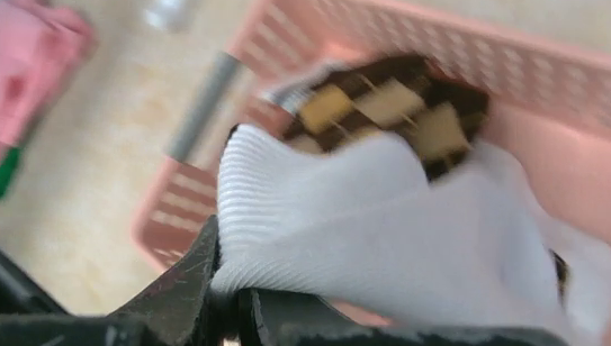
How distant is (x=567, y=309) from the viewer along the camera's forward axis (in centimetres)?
25.7

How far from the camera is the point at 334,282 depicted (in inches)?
3.69

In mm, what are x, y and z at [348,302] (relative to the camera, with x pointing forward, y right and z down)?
(96, 8, 25)

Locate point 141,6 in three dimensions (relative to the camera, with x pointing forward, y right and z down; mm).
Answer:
(510, -180, -183)

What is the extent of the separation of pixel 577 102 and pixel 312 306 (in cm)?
23.4

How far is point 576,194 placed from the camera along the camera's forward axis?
0.28 meters

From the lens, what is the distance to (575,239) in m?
0.28

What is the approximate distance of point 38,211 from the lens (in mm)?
504

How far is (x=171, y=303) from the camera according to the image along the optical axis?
7.9cm

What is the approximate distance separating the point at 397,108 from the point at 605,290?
138 mm

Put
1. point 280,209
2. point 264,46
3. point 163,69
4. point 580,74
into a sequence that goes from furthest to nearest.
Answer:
point 163,69
point 264,46
point 580,74
point 280,209

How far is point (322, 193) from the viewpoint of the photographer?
0.413 ft

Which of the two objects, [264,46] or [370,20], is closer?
[370,20]

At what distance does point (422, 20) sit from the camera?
0.27 metres

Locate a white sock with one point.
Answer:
[377, 221]

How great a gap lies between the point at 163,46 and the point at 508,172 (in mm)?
343

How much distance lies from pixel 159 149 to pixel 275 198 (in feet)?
1.15

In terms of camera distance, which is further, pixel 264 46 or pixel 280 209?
pixel 264 46
